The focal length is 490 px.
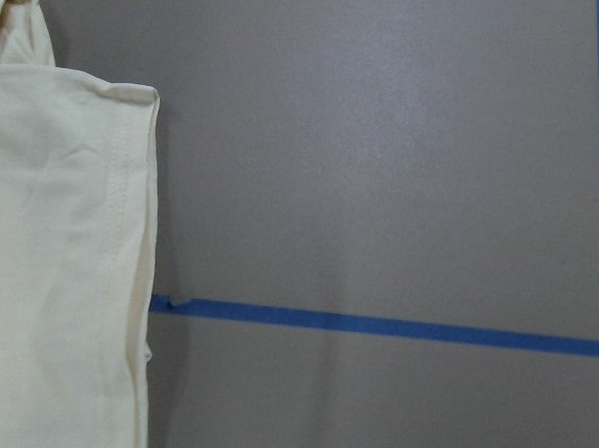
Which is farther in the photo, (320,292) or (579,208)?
(579,208)

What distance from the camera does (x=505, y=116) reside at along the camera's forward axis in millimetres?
321

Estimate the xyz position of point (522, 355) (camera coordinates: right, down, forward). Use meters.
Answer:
(0.132, 0.078, 0.285)

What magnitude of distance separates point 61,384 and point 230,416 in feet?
0.284

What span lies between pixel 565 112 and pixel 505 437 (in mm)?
214

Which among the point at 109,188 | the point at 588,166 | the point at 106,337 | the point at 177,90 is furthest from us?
the point at 588,166

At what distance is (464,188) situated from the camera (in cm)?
30.6

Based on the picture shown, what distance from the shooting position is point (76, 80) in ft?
0.952

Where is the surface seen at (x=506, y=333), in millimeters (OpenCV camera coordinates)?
(123, 65, 288)

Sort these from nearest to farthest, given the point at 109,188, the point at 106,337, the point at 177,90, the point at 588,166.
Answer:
1. the point at 106,337
2. the point at 109,188
3. the point at 177,90
4. the point at 588,166

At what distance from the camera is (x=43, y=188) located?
0.888 feet

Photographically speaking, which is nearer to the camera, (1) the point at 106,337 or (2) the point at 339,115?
(1) the point at 106,337

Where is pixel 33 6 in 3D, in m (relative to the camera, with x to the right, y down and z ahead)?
(-0.158, -0.129, 0.300)

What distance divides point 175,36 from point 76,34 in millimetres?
57

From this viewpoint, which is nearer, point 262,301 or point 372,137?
point 262,301

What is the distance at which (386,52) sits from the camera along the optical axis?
321 millimetres

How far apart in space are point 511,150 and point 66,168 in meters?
0.268

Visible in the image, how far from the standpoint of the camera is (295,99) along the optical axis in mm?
306

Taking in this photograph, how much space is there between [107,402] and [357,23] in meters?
0.270

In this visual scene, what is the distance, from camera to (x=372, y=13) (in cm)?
32.7

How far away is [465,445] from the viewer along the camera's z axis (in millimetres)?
270

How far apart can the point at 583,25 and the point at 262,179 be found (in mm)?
257

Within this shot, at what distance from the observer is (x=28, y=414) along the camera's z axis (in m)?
0.246
